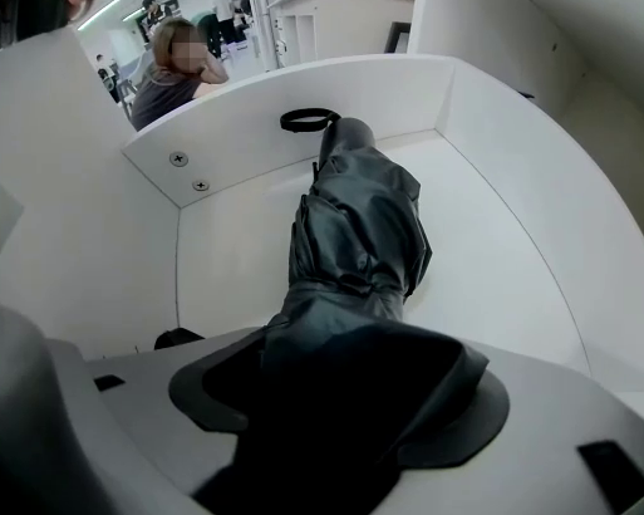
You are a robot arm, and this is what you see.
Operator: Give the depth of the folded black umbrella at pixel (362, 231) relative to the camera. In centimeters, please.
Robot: approximately 10.1 cm
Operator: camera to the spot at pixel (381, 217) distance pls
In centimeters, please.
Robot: approximately 10.1 cm
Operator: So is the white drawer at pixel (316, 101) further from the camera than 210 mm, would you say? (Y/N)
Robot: N
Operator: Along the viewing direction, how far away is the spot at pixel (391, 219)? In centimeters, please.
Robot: approximately 10.2 cm
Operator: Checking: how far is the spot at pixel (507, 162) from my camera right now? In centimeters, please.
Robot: approximately 9.6 cm
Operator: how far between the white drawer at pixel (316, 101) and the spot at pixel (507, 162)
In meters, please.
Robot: approximately 0.156 m
